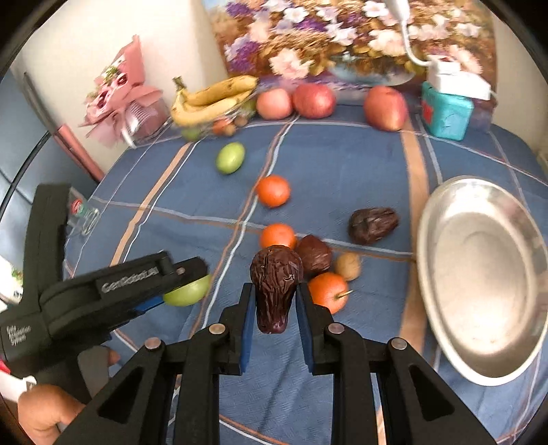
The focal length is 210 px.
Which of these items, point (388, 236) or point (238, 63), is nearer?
point (388, 236)

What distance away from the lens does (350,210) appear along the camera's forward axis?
0.726 ft

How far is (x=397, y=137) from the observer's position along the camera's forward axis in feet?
0.842

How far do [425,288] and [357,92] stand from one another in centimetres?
36.7

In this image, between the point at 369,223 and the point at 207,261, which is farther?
the point at 207,261

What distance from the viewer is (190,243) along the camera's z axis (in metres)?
0.259

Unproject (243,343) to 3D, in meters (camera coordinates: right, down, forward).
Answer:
(-0.011, 0.042, 0.073)

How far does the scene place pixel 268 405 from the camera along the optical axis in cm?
14.2

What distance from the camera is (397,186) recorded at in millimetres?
216

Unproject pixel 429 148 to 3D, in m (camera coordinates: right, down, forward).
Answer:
(0.235, -0.131, 0.230)

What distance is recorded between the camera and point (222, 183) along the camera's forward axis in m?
0.301

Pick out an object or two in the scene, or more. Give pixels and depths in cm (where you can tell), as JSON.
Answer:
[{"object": "smaller green fruit", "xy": [230, 157], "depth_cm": 29.0}, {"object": "stem", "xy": [342, 295], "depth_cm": 15.7}, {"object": "small tan nut", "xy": [348, 266], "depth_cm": 17.3}, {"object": "teal box", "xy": [445, 115]}, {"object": "dark wrinkled fruit", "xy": [276, 288], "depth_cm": 11.7}]

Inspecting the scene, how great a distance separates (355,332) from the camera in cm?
7.2

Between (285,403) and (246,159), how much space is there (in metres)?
0.323

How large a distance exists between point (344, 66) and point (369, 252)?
1.123 feet

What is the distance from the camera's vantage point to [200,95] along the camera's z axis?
347 millimetres

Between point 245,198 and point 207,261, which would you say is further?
point 245,198

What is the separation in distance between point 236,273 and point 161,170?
0.317 meters
